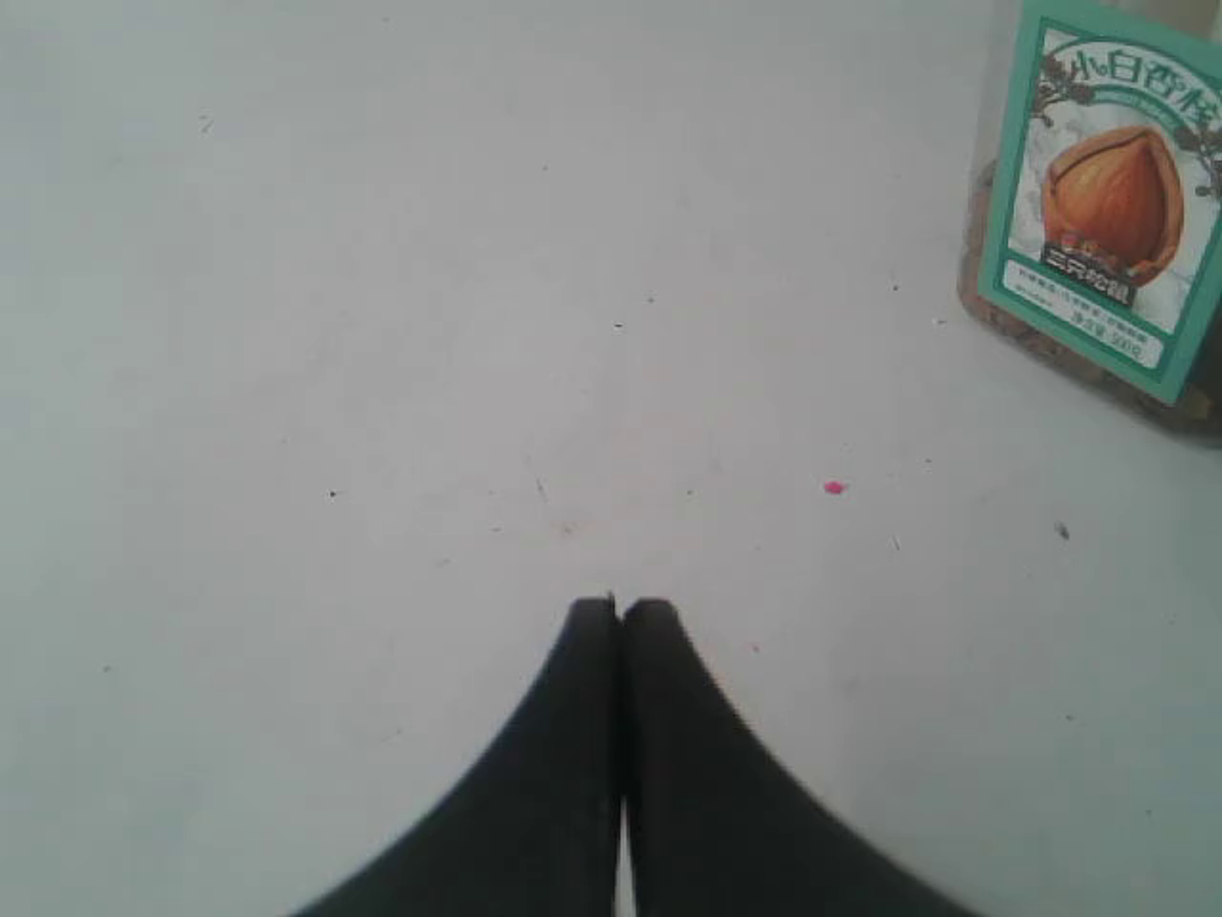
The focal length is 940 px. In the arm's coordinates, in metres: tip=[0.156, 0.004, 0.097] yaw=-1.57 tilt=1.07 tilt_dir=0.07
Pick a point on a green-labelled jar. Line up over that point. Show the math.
Green-labelled jar: pixel (1108, 182)
Spot straight below the gripper: (679, 903)
Gap right in the image ~ 0.106 m
Gap up in the image ~ 0.122 m
Image right, in the arm's axes = (cos(yaw), sin(yaw)) = (cos(-1.57), sin(-1.57)) = (0.001, -1.000)
Image up, in the arm's axes = (-sin(yaw), cos(yaw)) = (1.000, 0.001)
Move = gap right * image right + gap up * image up = 0.106 * (0.001, -1.000) + 0.122 * (1.000, 0.001) = (0.122, -0.106) m
Goal = tip + move = (0.156, 0.004) + (0.122, -0.106) = (0.278, -0.102) m
Distance to move = sqrt(0.122**2 + (-0.106)**2) = 0.162 m
Lined up already (within 0.02 m)? 0.162 >= 0.02, so no
